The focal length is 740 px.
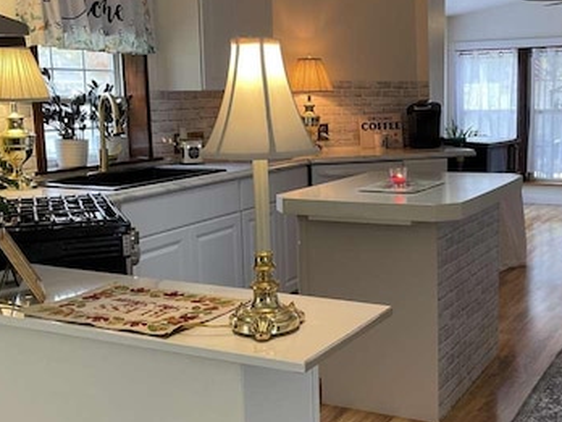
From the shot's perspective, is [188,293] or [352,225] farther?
[352,225]

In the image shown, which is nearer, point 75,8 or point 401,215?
point 401,215

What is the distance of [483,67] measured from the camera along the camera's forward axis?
28.9 ft

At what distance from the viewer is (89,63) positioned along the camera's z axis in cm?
436

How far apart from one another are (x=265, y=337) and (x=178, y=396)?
248 millimetres

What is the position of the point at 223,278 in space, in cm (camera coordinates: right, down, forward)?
(-31, 38, 417)

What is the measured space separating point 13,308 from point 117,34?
281cm

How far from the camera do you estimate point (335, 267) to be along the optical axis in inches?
121

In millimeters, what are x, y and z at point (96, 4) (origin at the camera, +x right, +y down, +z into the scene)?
(-992, -1119, 4125)

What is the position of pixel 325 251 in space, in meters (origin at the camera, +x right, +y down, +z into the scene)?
(0.19, 0.17, 3.08)

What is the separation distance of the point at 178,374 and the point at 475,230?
2.02 metres

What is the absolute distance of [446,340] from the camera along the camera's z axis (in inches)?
116

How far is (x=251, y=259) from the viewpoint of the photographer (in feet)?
14.4

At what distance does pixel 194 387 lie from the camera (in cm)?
152

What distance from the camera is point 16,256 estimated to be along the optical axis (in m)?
1.80

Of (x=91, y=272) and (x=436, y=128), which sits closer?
(x=91, y=272)

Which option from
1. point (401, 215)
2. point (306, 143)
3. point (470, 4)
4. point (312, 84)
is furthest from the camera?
point (470, 4)

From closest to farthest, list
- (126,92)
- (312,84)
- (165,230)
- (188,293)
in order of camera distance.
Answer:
(188,293) → (165,230) → (126,92) → (312,84)

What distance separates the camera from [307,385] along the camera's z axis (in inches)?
61.6

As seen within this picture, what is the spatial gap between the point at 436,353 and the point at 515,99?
6.43 meters

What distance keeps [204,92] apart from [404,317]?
2580 millimetres

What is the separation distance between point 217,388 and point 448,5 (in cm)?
750

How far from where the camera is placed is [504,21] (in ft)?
28.1
